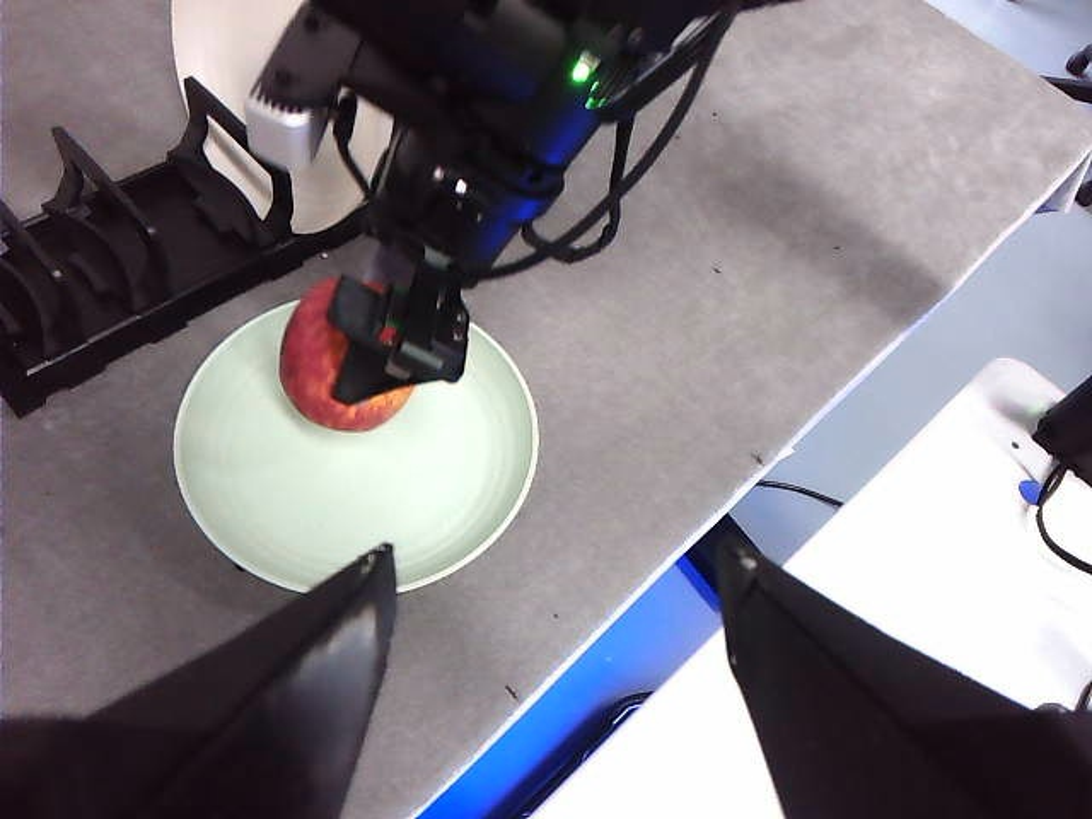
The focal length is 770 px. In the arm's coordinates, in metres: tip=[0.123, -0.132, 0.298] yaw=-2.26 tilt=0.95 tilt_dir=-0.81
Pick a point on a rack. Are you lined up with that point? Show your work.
Rack: pixel (120, 255)
Going straight down, the gripper lands at: (461, 801)
Error right in the image ≈ -0.226 m
Error up in the image ≈ 0.290 m
Image right, in the arm's axes = (cos(yaw), sin(yaw)) = (cos(-2.26), sin(-2.26)) = (-0.636, -0.772)
Image up, in the arm's axes = (-sin(yaw), cos(yaw)) = (0.772, -0.636)
Move = error right × image right + error up × image up = -0.226 × (-0.636, -0.772) + 0.290 × (0.772, -0.636) = (0.368, -0.010) m
Target = tip + move = (0.123, -0.132) + (0.368, -0.010) = (0.491, -0.142) m
Distance to move = √(0.368² + (-0.010)²) = 0.368 m
Lined up (within 0.02 m)? 0.368 ≥ 0.02, so no
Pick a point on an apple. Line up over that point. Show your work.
Apple: pixel (326, 367)
Going straight down, the gripper lands at: (461, 801)
Error right in the image ≈ -0.086 m
Error up in the image ≈ 0.194 m
Image right, in the arm's axes = (cos(yaw), sin(yaw)) = (cos(-2.26), sin(-2.26)) = (-0.636, -0.772)
Image up, in the arm's axes = (-sin(yaw), cos(yaw)) = (0.772, -0.636)
Move = error right × image right + error up × image up = -0.086 × (-0.636, -0.772) + 0.194 × (0.772, -0.636) = (0.204, -0.057) m
Target = tip + move = (0.123, -0.132) + (0.204, -0.057) = (0.327, -0.189) m
Distance to move = √(0.204² + (-0.057)²) = 0.212 m
Lined up to begin with (within 0.02 m)? 0.212 ≥ 0.02, so no
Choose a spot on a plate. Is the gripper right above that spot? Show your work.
Plate: pixel (446, 493)
Going straight down, the gripper lands at: (461, 801)
Error right in the image ≈ -0.020 m
Error up in the image ≈ 0.157 m
Image right, in the arm's axes = (cos(yaw), sin(yaw)) = (cos(-2.26), sin(-2.26)) = (-0.636, -0.772)
Image up, in the arm's axes = (-sin(yaw), cos(yaw)) = (0.772, -0.636)
Move = error right × image right + error up × image up = -0.020 × (-0.636, -0.772) + 0.157 × (0.772, -0.636) = (0.134, -0.084) m
Target = tip + move = (0.123, -0.132) + (0.134, -0.084) = (0.257, -0.216) m
Distance to move = √(0.134² + (-0.084)²) = 0.158 m
Lined up (within 0.02 m)? 0.158 ≥ 0.02, so no
